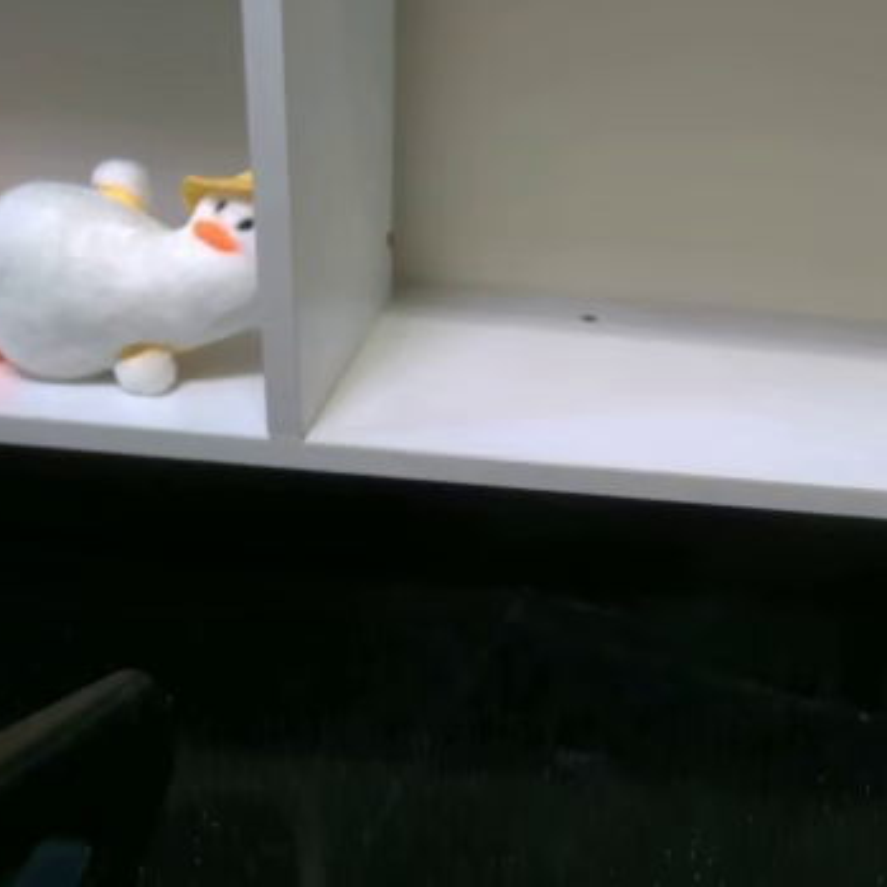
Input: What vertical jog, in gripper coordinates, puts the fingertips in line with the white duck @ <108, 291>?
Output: Down 0.022 m
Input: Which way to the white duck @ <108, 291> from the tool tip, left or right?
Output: Left
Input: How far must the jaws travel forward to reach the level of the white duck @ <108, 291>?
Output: ~0.215 m
